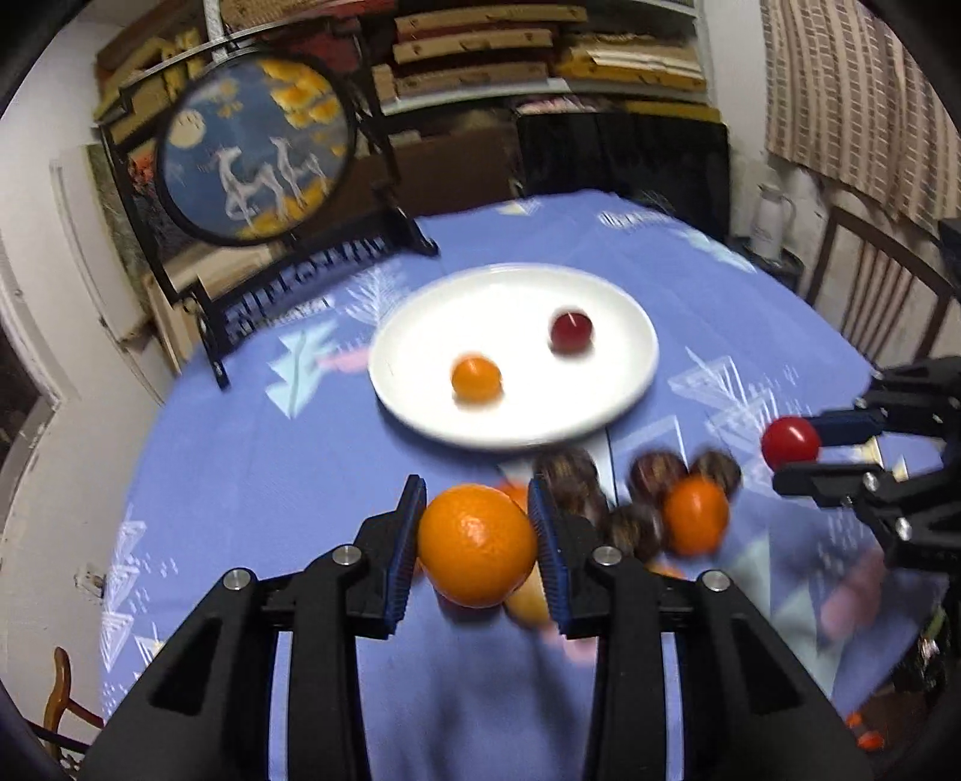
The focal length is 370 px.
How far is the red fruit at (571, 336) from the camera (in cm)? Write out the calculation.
Actual span ≈ 3.7 cm
Endpoints: (571, 311), (571, 353)
Span in the image = 353 − 311 = 42 px
Distance from the camera = focal length × actual span ÷ span in the image = 370 × 3.7 ÷ 42 = 32.6 cm
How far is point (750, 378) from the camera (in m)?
0.272
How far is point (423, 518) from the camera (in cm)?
9.9
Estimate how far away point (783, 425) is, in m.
0.118
